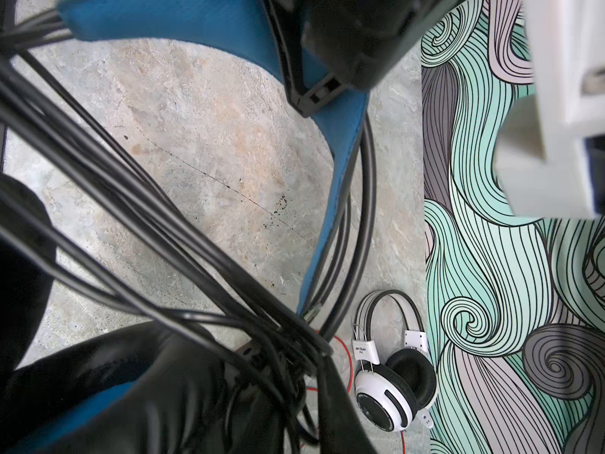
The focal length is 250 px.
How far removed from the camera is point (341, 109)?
4.41 inches

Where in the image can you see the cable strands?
(163, 220)

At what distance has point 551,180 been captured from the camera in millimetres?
73

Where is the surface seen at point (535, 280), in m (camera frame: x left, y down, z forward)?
(-0.450, 0.095, 0.496)

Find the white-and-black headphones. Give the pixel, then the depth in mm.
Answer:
[388,377], 415 mm

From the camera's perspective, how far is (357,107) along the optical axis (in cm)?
9.9

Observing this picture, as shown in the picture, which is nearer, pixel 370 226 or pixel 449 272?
pixel 370 226

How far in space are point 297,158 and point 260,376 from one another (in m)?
0.361

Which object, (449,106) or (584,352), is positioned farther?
(449,106)

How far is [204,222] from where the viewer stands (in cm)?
31.9

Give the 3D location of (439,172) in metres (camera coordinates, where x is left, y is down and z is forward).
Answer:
(-0.345, -0.128, 0.642)

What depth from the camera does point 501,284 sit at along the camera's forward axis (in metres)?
0.538

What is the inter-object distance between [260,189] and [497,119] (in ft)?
1.795

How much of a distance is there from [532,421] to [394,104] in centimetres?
65.4

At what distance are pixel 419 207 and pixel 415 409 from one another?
400 mm

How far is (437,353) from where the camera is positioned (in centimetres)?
62.7

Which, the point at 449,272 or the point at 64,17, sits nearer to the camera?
the point at 64,17

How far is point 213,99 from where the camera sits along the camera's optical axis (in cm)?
33.1

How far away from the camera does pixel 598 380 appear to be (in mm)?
428
